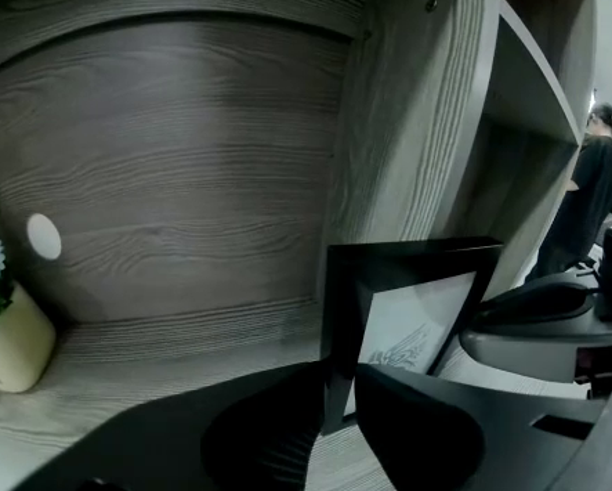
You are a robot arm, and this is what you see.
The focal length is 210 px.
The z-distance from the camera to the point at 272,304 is 25.5 centimeters.
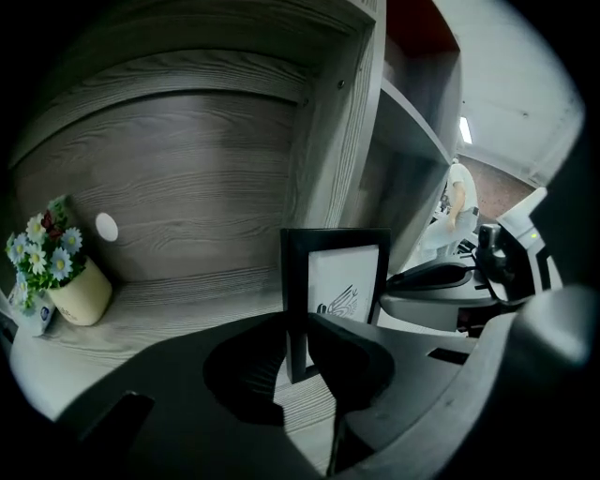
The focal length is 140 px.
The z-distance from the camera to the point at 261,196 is 20.9 centimeters.
